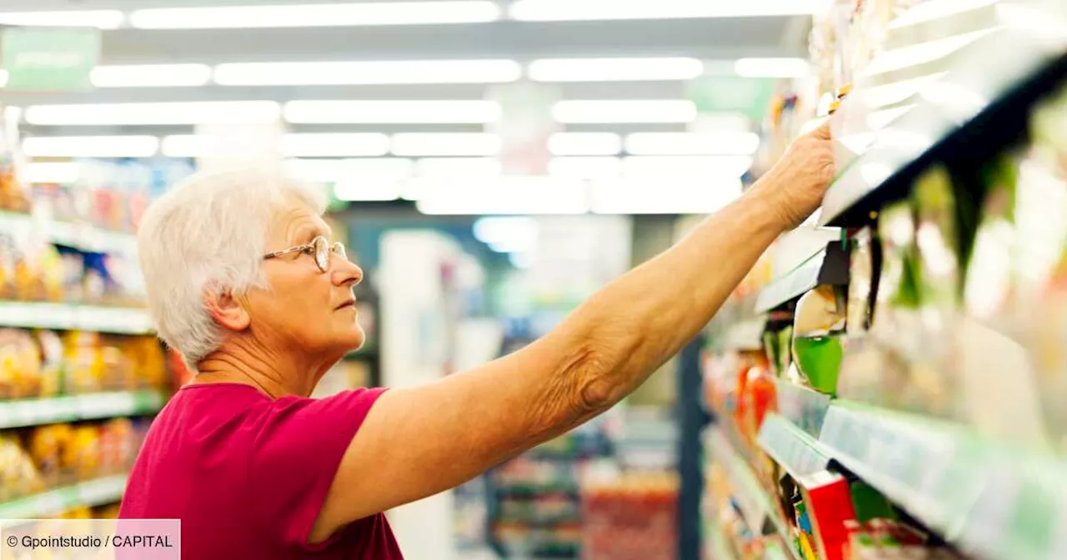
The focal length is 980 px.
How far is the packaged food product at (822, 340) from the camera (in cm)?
160.3
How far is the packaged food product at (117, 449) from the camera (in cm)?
419.5
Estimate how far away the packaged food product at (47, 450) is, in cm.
373.6
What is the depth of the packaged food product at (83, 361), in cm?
398.4
